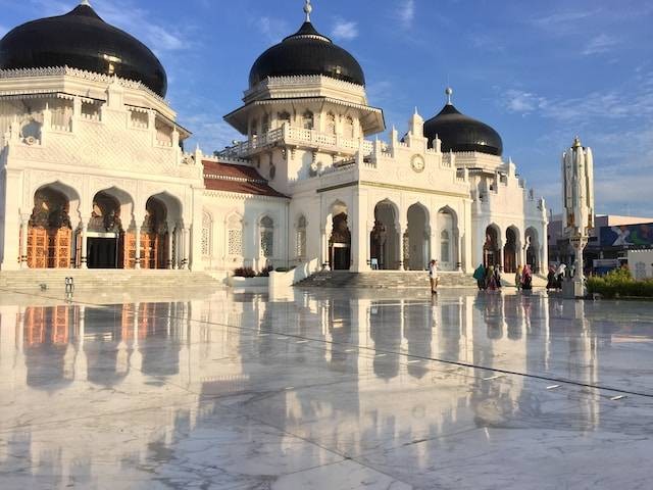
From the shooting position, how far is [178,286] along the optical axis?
1051 inches

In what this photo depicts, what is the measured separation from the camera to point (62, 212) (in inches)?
1105

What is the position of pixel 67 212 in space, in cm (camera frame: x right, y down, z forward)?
(-1281, -159, 2772)

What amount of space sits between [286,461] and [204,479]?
393 mm

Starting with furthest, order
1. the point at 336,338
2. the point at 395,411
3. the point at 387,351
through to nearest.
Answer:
1. the point at 336,338
2. the point at 387,351
3. the point at 395,411

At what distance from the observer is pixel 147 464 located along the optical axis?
102 inches

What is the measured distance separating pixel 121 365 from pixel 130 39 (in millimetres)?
32264

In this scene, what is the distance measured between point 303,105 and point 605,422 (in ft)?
117

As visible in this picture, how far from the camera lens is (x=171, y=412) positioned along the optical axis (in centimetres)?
347

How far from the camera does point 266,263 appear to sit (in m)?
33.9

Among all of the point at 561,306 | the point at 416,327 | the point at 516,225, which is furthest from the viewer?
the point at 516,225

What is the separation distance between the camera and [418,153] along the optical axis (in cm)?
3325

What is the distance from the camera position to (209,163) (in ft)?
120

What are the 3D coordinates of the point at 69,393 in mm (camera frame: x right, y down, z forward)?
(-1826, 1056, 3982)

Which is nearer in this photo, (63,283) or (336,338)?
(336,338)

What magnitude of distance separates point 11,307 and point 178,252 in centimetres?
1761

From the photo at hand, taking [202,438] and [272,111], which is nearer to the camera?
[202,438]

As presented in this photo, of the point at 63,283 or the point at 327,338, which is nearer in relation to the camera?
the point at 327,338

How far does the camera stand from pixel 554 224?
71312mm

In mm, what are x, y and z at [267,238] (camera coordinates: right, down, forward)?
(-3635, -411, 34688)

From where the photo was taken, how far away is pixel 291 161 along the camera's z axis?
35.7m

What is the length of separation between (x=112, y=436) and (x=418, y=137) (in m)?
32.3

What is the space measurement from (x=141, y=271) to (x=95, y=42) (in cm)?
1406
